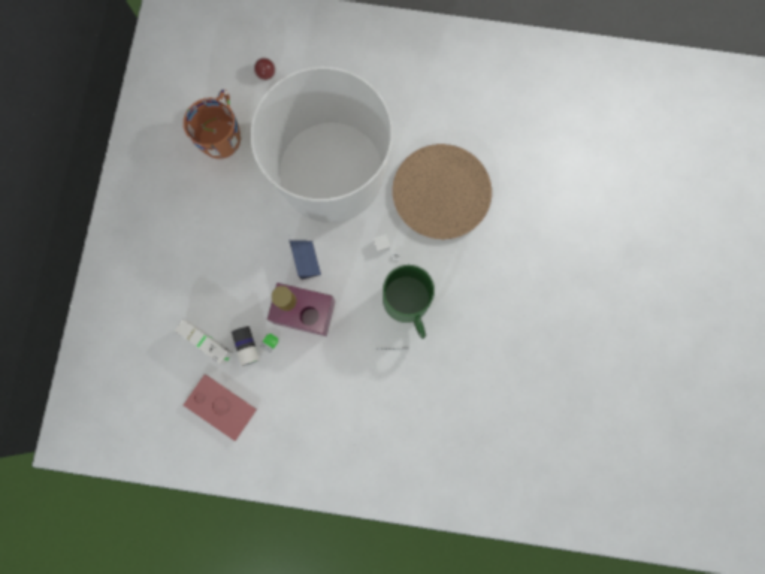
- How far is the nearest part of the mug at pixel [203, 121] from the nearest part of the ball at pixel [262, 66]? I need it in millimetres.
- ~64 millimeters
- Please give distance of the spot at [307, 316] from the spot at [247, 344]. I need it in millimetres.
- ~110 millimeters
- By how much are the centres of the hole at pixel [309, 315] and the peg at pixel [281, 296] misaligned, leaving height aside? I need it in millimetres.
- ~44 millimeters
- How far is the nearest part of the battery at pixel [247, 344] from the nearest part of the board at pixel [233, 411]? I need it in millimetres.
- ~46 millimeters
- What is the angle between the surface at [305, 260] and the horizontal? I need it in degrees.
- ~50°
